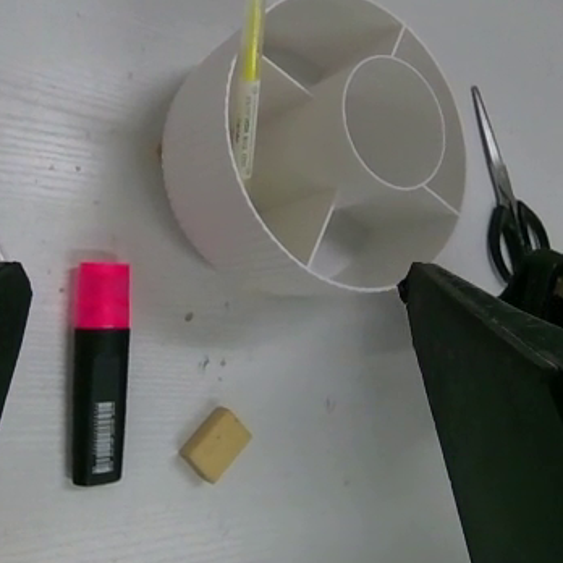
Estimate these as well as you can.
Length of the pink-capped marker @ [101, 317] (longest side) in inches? 4.1 inches
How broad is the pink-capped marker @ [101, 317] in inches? 1.0 inches
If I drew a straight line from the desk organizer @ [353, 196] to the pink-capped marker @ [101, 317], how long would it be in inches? 5.2 inches
